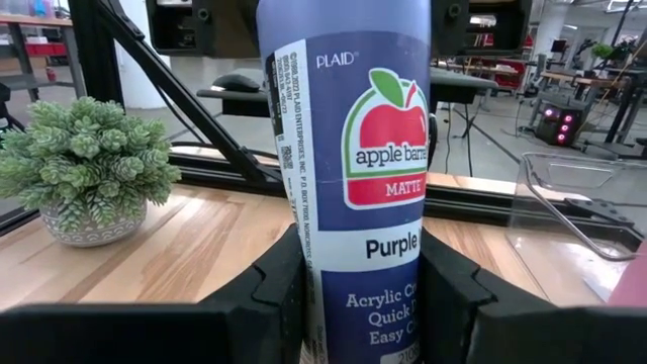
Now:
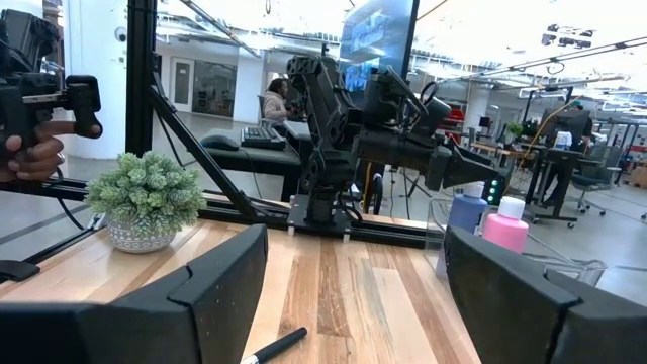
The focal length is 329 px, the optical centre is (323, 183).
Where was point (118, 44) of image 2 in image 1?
out of view
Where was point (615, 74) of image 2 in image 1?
out of view
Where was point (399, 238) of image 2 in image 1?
[470, 210]
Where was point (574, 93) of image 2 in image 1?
out of view
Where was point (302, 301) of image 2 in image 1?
hidden
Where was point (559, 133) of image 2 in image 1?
out of view
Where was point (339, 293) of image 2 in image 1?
hidden
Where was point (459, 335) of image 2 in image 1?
out of view
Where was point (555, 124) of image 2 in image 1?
out of view
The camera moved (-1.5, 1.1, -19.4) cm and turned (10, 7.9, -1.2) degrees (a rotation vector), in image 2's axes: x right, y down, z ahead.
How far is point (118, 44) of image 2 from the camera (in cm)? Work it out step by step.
Match in image 1: out of view, so can't triangulate
Estimated depth ≈ 339.1 cm
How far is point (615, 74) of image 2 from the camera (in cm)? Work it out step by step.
Match in image 1: out of view, so can't triangulate
Estimated depth ≈ 458.6 cm
